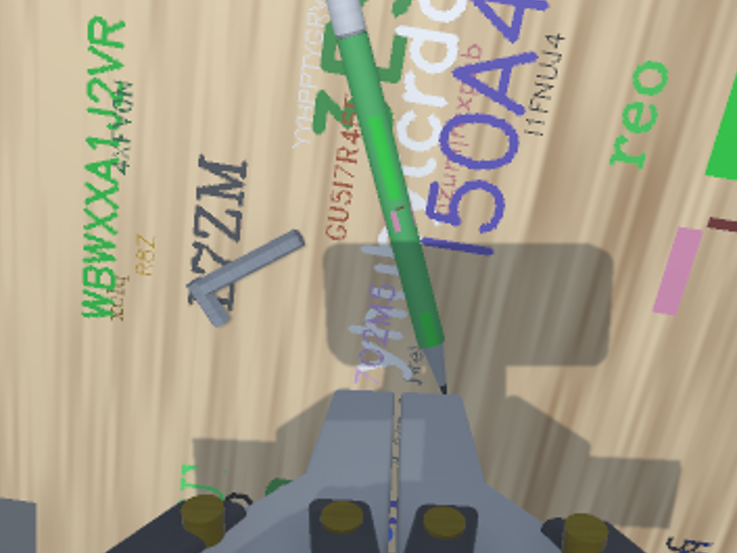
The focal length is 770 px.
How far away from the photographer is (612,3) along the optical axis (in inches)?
6.82

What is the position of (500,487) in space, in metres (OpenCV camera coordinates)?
(0.038, 0.061, 0.226)

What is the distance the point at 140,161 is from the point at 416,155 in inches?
2.71

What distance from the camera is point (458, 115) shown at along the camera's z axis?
0.606 ft

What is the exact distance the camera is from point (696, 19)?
174 millimetres

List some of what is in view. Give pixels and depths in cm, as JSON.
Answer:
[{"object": "pen", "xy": [387, 174], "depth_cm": 18.4}, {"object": "hex key", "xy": [239, 272], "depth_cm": 19.8}]

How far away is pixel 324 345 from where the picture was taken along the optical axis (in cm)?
21.0

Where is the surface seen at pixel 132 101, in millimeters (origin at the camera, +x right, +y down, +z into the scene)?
(-57, -43, 187)

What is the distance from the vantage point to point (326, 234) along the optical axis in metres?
0.20

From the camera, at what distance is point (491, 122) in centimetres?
18.5

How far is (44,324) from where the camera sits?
0.21 meters

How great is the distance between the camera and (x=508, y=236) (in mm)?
196
